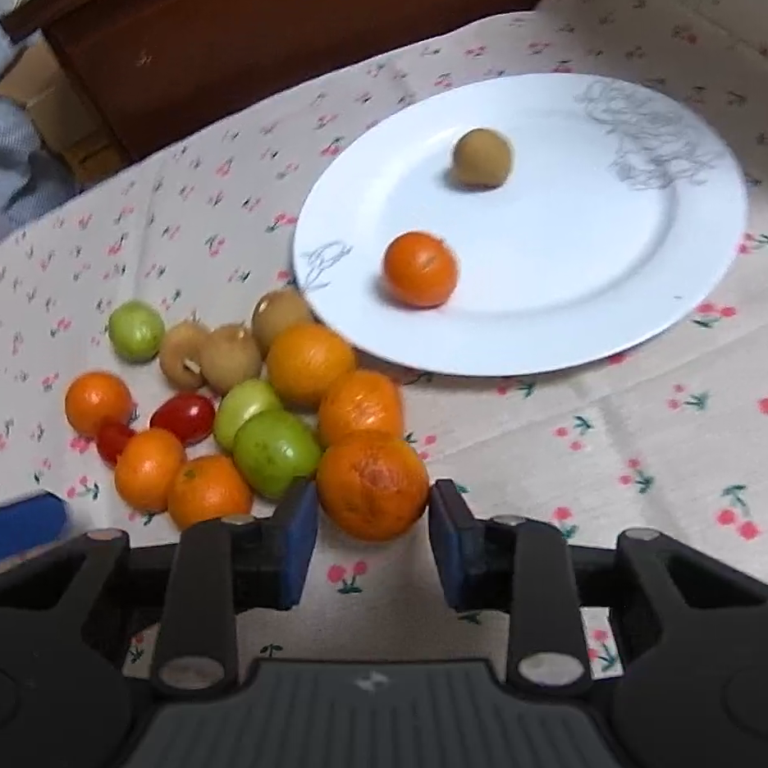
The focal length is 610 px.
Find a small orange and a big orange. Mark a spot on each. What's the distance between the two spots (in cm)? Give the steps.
Small orange: pixel (420, 269), depth ≈ 22.8 cm
Big orange: pixel (371, 489), depth ≈ 14.2 cm
Offset across the image ≈ 6.6 cm
Depth offset = 22.8 − 14.2 = 8.6 cm
Distance = √(offset across the image² + depth offset²) = √(6.6² + 8.6²) = 10.8 cm
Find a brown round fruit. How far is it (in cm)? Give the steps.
Location: (482, 158)
Edge pixels: (452, 159), (513, 159)
Apparent span = 513 − 452 = 61 px
Physical span ≈ 2.8 cm
Depth = focal length × physical span ÷ apparent span = 610 × 2.8 ÷ 61 = 28.0 cm
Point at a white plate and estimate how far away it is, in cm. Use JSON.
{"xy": [691, 289], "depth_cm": 19.8}
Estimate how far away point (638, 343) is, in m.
0.19
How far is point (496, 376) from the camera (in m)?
0.21
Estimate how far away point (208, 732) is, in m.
0.05
